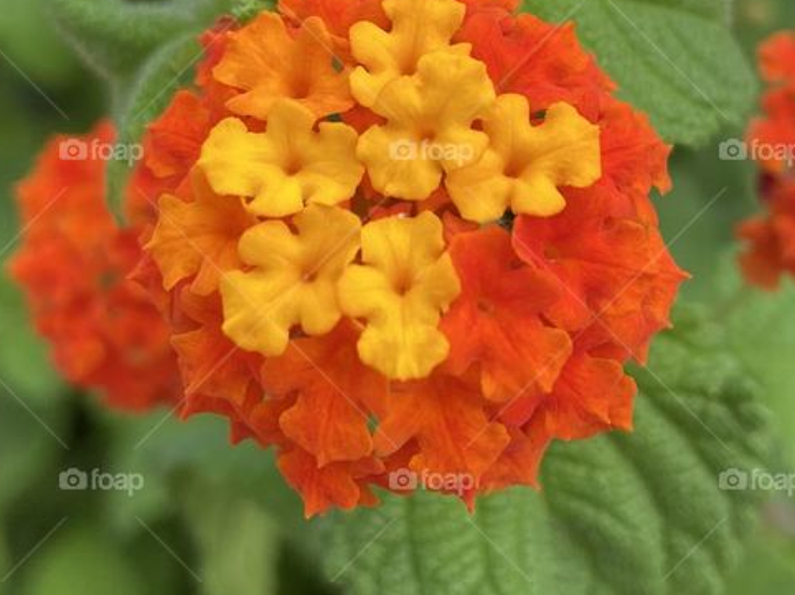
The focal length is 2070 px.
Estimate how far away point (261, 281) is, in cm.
14.0
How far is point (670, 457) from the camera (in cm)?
16.2
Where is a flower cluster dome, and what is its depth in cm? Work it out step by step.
Position in the image: (404, 236)
Endpoints: (202, 68), (627, 422)
Span in pixels = √((627 - 202)² + (422 - 68)²) = 553 px
Actual span ≈ 3.8 cm
Distance from the camera = focal length × actual span / span in pixels = 2070 × 3.8 / 553 = 14.2 cm
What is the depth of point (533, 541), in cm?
16.1
